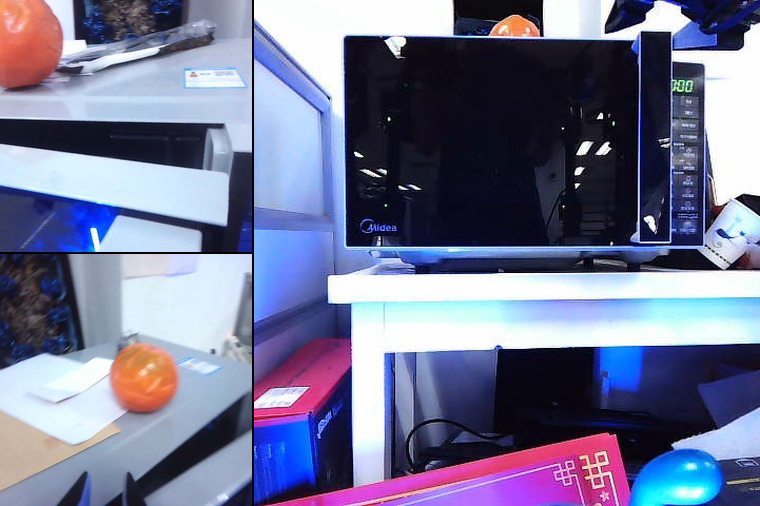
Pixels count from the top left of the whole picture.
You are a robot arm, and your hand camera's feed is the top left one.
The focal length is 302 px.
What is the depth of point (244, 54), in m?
0.339
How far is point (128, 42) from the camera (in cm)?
37.1
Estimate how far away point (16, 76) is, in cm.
23.4
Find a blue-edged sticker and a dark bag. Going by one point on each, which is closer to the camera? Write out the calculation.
Blue-edged sticker: at (214, 77), depth ≈ 26.8 cm
Dark bag: at (142, 44), depth ≈ 35.3 cm
Comparison: 26.8 < 35.3
Answer: blue-edged sticker
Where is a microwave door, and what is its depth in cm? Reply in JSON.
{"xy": [56, 173], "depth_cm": 14.5}
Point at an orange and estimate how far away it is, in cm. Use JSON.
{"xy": [12, 41], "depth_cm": 21.7}
